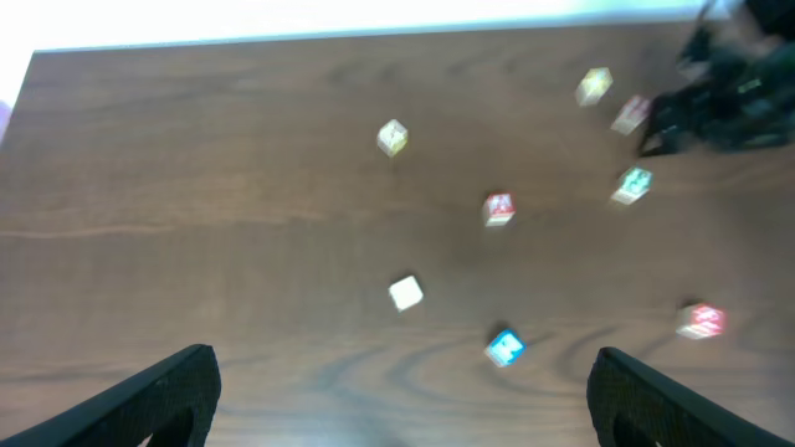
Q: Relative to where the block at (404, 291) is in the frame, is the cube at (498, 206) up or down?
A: Up
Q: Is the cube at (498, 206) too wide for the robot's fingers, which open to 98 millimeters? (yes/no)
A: No
